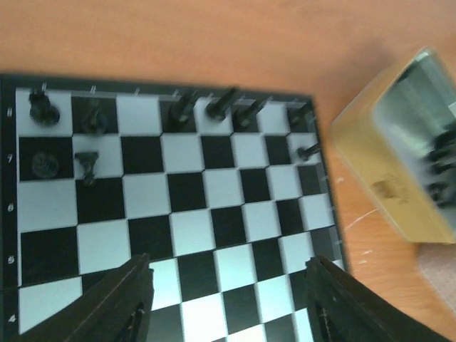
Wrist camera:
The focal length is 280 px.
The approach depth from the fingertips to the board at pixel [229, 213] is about 12.4 centimetres.
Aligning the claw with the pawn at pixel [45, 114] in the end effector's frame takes 12.2 centimetres left and 3.0 centimetres up.
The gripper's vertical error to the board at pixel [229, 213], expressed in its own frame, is 5.7 centimetres down.
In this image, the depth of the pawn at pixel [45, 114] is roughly 18.2 centimetres.
